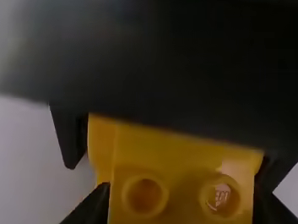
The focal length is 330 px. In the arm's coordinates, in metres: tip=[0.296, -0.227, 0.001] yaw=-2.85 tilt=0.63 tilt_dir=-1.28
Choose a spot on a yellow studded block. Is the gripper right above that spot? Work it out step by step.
Yellow studded block: at (182, 172)
Spot straight below the gripper: (178, 201)
Offset right in the picture ≈ 0.002 m
Offset up in the picture ≈ 0.009 m
Picture right, in the arm's axes = (cos(yaw), sin(yaw)) = (cos(-2.85), sin(-2.85)) = (-0.958, -0.287)
Picture up, in the arm's axes = (-sin(yaw), cos(yaw)) = (0.287, -0.958)
Move = offset right · picture right + offset up · picture up = 0.002 · (-0.958, -0.287) + 0.009 · (0.287, -0.958) = (0.001, -0.009) m
Goal = tip + move = (0.296, -0.227) + (0.001, -0.009) = (0.297, -0.236) m
Length of the move = √(0.001² + (-0.009)²) = 0.009 m
Lined up (within 0.02 m)? 0.009 < 0.02, so yes
